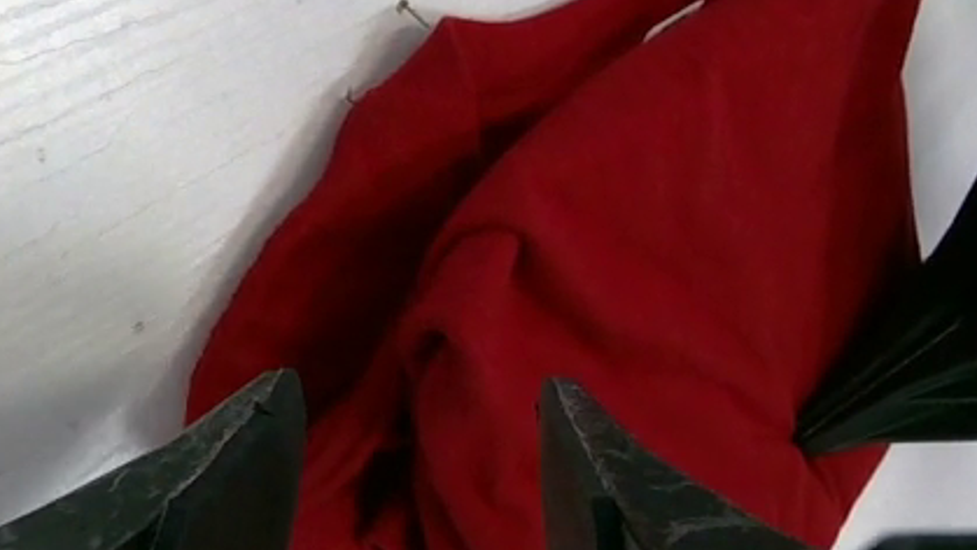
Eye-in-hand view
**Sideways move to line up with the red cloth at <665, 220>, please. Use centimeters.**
right by 6.2 centimeters

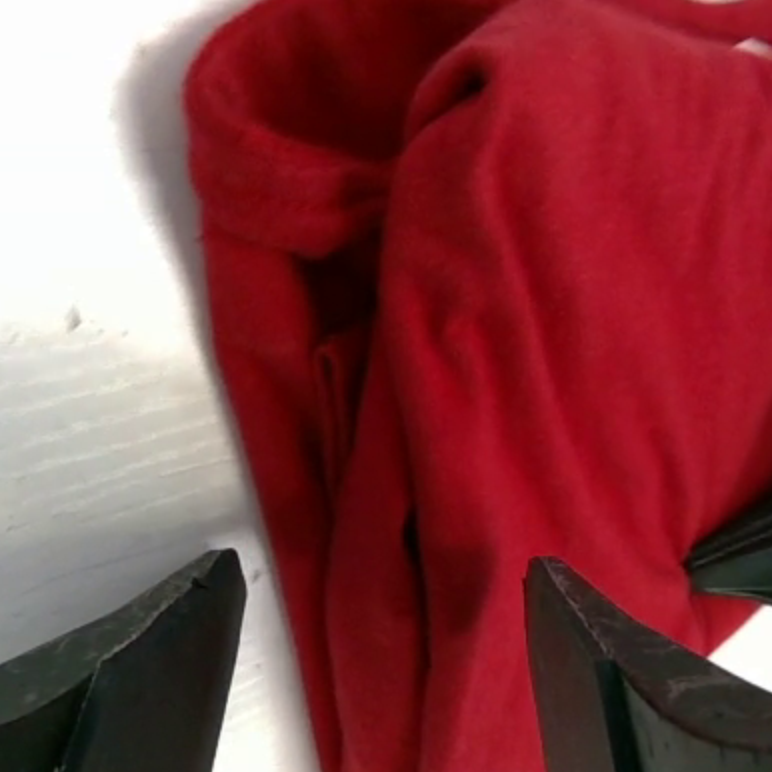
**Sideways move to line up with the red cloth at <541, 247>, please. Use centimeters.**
right by 2.8 centimeters

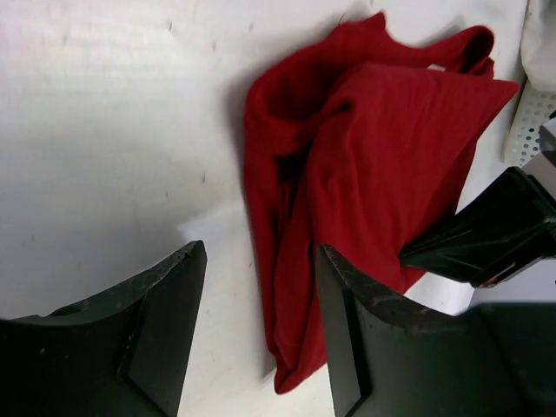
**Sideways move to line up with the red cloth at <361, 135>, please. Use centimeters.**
right by 4.8 centimeters

